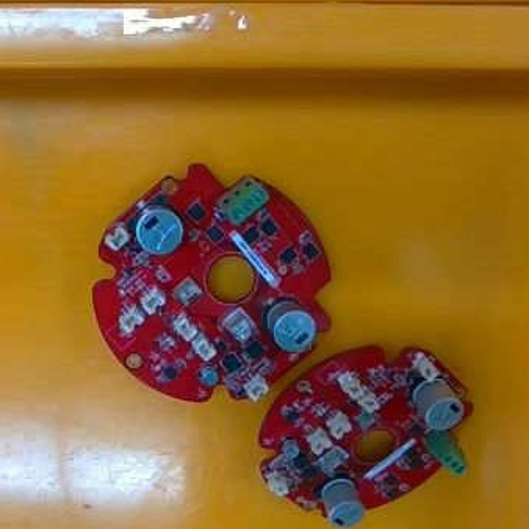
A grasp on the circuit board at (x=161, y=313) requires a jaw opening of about 9.1 centimetres.
